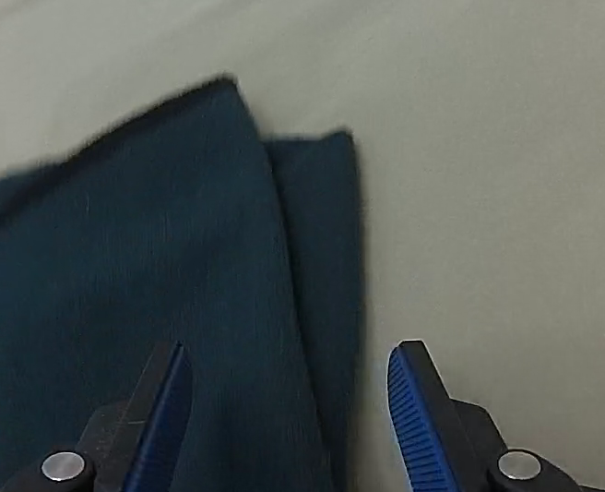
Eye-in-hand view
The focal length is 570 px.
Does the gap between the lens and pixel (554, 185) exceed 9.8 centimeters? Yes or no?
Yes.

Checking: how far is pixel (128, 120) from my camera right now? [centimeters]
Approx. 27.3 centimeters.

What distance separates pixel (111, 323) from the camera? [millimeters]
Approx. 218 millimeters.

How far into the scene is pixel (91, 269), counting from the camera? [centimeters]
Approx. 23.4 centimeters.

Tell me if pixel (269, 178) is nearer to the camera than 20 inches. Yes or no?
Yes.

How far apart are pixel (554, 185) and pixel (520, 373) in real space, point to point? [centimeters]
Approx. 6.6 centimeters.

